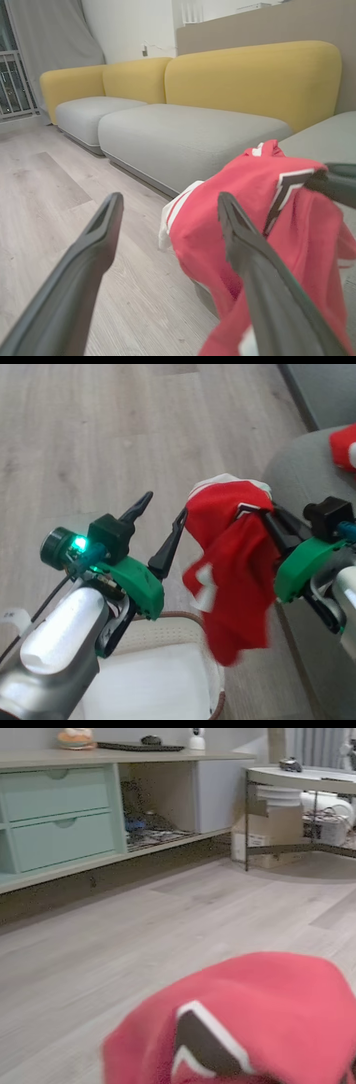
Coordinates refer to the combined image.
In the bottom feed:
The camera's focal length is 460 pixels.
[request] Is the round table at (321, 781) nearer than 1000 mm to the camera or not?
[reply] No.
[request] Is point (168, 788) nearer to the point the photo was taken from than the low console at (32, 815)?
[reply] No.
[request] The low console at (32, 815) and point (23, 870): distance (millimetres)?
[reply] 175 mm.
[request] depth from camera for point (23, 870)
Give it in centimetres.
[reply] 171 cm.
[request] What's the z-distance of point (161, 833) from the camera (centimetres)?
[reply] 230 cm.
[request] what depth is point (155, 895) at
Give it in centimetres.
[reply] 209 cm.
